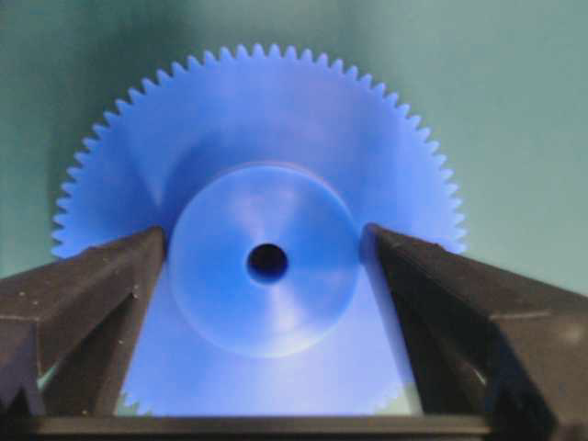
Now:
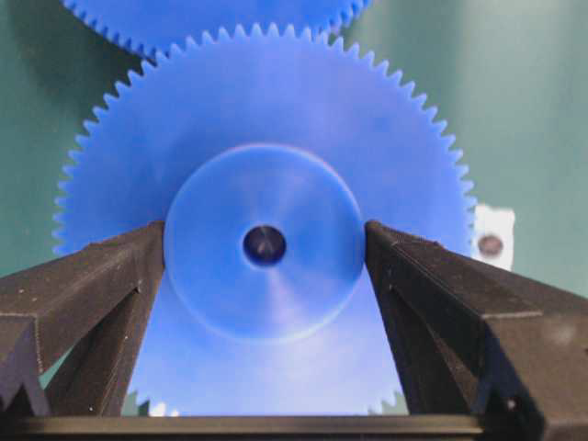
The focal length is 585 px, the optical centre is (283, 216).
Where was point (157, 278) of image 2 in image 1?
moved
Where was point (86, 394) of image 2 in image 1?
on the gripper
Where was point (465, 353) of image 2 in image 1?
on the gripper
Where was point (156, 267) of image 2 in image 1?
moved
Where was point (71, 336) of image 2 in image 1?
on the gripper
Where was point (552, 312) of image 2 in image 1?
on the gripper
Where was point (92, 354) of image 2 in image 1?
on the gripper
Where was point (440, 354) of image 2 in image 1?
on the gripper
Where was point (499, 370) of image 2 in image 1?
on the gripper
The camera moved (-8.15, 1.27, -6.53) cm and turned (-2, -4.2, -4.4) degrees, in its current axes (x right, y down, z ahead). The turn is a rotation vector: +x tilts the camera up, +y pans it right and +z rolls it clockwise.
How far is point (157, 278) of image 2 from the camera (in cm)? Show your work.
In image 1: it moved, so can't triangulate
Depth by eye: about 15.9 cm
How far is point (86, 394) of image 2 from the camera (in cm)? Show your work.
In image 1: it moves with the camera, so can't triangulate
Depth by eye: about 12.3 cm
